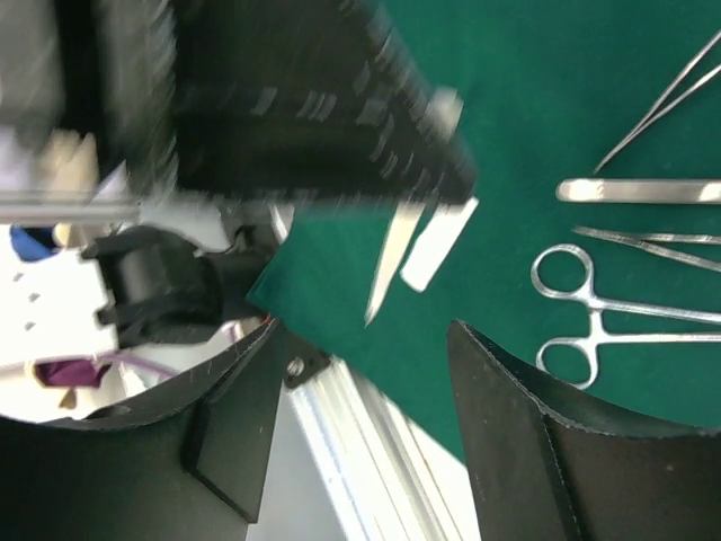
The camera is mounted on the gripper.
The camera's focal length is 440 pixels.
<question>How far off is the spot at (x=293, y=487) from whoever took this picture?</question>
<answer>43.9 centimeters</answer>
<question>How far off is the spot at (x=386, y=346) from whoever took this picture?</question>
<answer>32.4 centimeters</answer>
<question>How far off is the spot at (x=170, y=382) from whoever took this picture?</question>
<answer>9.1 centimeters</answer>
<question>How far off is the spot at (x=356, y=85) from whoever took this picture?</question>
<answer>10.1 centimeters</answer>
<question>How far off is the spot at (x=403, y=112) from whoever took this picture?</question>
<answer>10.7 centimeters</answer>
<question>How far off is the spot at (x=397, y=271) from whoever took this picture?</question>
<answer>30.7 centimeters</answer>
